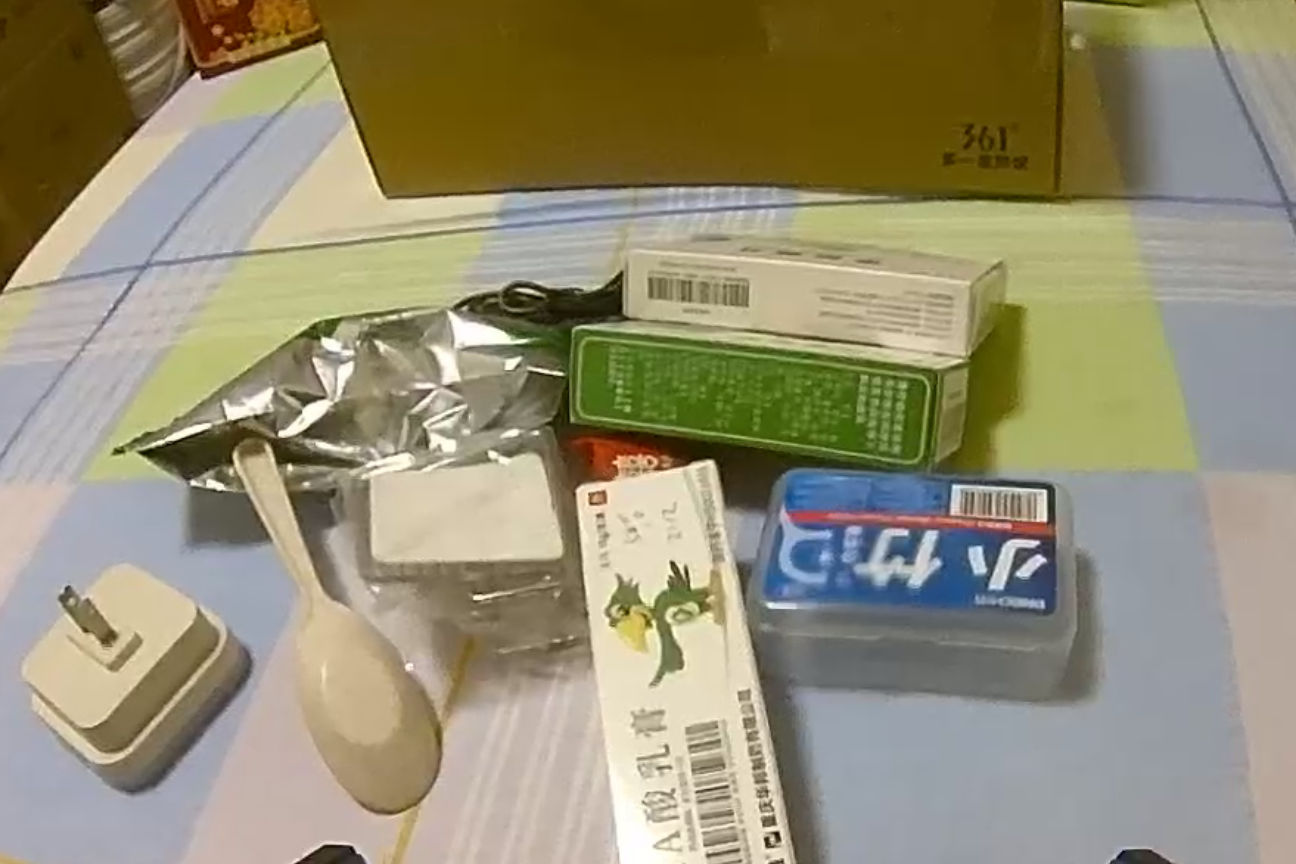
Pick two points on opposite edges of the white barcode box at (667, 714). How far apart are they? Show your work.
Actual size ~ 3.8 cm
Endpoints: (602, 727), (762, 697)
Apparent size = sqrt((762 - 602)**2 + (727 - 697)**2) = 163 px
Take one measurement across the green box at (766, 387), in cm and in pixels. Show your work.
Actual size ~ 3.1 cm
Endpoints: (760, 447), (772, 340)
Apparent size = sqrt((772 - 760)**2 + (447 - 340)**2) = 108 px
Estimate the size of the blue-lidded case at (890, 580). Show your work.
Actual size ~ 8.4 cm
Endpoints: (752, 572), (1075, 591)
Apparent size = sqrt((1075 - 752)**2 + (591 - 572)**2) = 324 px
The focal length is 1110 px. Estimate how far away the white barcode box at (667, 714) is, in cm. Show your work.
Distance = focal length * actual size / apparent size = 1110 * 3.8 / 163 = 25.9 cm
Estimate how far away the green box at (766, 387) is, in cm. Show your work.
Distance = focal length * actual size / apparent size = 1110 * 3.1 / 108 = 31.9 cm
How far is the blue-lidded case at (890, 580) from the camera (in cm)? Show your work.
Distance = focal length * actual size / apparent size = 1110 * 8.4 / 324 = 28.8 cm
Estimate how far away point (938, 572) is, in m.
0.279
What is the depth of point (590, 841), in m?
0.277
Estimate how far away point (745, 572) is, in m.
0.331
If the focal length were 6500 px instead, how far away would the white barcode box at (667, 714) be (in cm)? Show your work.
Distance = focal length * actual size / apparent size = 6500 * 3.8 / 163 = 151.5 cm
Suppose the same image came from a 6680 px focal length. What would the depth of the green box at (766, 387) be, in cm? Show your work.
Distance = focal length * actual size / apparent size = 6680 * 3.1 / 108 = 191.7 cm
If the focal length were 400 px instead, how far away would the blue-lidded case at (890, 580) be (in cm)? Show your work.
Distance = focal length * actual size / apparent size = 400 * 8.4 / 324 = 10.4 cm
